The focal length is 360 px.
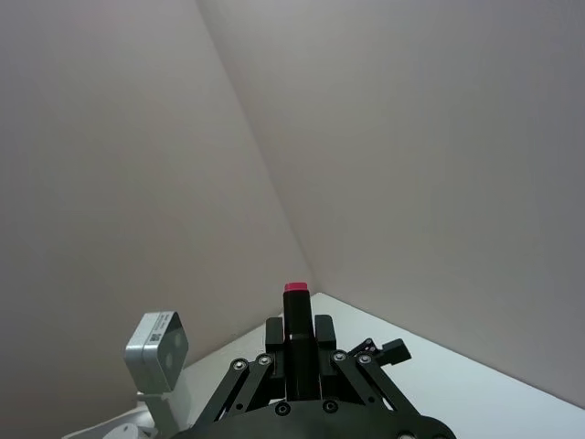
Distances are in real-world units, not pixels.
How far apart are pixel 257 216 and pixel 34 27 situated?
56.3cm

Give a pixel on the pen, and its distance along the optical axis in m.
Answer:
(294,306), 0.160 m

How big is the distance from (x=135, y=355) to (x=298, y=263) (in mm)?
701

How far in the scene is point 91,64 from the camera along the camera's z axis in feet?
2.300

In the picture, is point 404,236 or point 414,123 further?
point 404,236

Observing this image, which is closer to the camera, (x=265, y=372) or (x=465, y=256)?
(x=265, y=372)

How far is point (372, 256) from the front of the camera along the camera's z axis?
63.8cm

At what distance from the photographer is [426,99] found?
382 millimetres

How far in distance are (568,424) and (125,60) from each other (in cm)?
89.5

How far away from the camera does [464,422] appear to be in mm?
425

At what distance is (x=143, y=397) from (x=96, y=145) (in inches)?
24.21

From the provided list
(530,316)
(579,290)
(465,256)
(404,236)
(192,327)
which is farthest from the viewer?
(192,327)

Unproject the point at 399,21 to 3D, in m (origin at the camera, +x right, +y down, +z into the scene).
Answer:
(0.112, -0.203, 0.365)

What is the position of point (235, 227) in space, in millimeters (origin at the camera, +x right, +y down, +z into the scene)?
(-128, 17, 845)

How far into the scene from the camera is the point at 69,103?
0.691m

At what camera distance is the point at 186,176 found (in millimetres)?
792

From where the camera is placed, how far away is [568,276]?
1.085 feet

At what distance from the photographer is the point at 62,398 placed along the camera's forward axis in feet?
2.381
